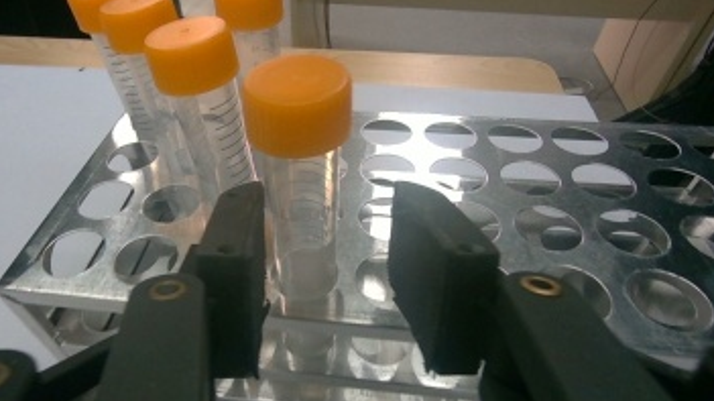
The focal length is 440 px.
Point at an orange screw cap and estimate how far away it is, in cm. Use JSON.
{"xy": [257, 5], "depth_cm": 12.8}
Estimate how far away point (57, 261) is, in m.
0.226
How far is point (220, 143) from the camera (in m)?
0.118
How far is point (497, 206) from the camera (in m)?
0.136
